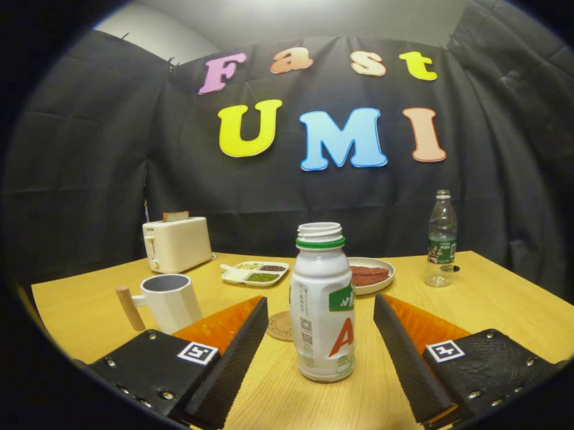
Give me the depth of the white toaster at (176, 243).
Answer:
That's 0.572 metres.
distance from camera to the white cup at (168, 301)?
Answer:
Its depth is about 0.224 metres.
closer to camera: the white juice bottle at (324, 305) or the round cork coaster at (281, 327)?
Answer:
The nearer one is the white juice bottle.
the depth at the wooden table at (493, 305)?
Answer:
Approximately 0.217 metres.
